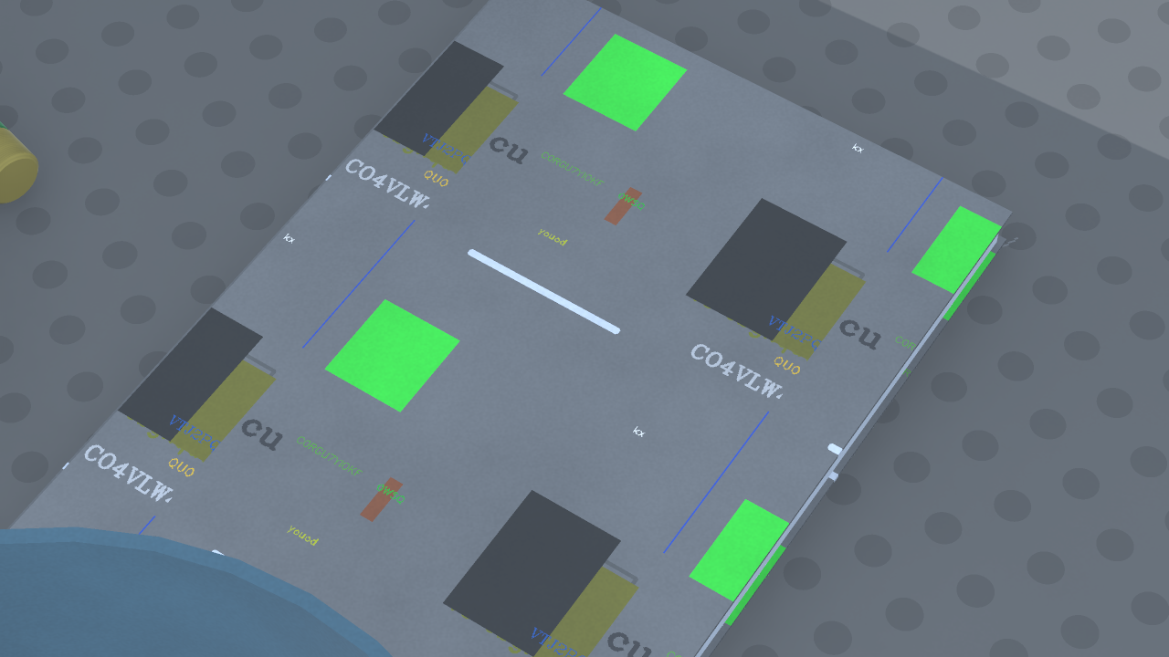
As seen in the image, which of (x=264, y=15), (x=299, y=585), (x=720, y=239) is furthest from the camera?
(x=264, y=15)

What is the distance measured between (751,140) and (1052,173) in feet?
0.24

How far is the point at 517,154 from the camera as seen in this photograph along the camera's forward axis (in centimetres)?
62.4

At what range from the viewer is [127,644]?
495 millimetres

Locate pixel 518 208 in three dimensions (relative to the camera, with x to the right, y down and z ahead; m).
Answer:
(-0.015, -0.028, 0.615)

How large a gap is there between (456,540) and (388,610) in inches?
0.85

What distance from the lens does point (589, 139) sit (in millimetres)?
627

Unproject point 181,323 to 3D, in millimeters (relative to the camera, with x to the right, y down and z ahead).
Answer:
(-92, -1, 610)

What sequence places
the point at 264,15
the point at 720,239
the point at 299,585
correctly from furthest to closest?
the point at 264,15 > the point at 720,239 > the point at 299,585

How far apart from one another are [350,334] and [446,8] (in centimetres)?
10.9

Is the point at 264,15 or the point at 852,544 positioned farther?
the point at 264,15

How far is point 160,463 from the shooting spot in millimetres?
575

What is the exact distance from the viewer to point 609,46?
0.64 m

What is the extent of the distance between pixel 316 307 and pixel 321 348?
0.036 feet

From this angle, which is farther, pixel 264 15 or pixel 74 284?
pixel 264 15

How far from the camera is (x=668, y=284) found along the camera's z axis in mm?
603

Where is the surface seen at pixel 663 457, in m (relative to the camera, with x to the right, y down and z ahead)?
(0.017, 0.028, 0.576)

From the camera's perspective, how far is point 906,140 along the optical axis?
2.106 ft

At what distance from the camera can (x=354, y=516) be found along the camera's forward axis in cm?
56.7

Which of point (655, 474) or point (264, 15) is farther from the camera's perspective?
point (264, 15)

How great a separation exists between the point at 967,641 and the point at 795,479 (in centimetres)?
5.0

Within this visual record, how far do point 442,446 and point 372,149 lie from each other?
0.09 meters

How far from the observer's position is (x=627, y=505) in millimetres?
569
